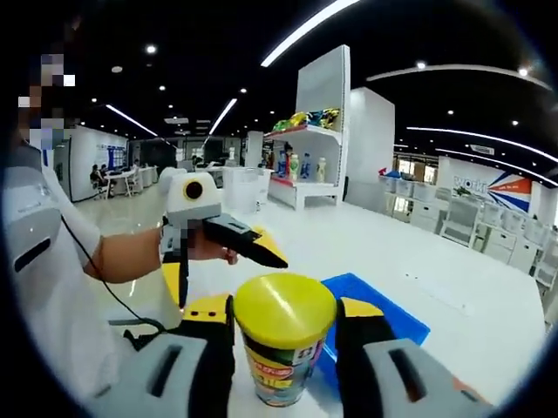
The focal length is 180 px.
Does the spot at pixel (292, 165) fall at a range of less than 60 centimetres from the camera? Nope
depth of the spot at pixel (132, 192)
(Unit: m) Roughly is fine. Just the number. 4.35
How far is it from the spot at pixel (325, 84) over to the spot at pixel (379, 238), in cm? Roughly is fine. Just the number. 128
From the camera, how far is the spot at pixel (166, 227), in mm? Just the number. 205
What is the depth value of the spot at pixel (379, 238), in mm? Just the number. 767
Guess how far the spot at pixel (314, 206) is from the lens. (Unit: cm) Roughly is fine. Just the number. 126
